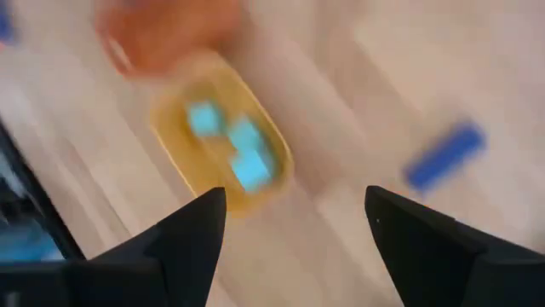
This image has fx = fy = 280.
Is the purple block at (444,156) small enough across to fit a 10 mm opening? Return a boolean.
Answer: false
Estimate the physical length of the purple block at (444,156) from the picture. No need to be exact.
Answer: 68 mm
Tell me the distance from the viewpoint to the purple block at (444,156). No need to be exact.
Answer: 224 mm
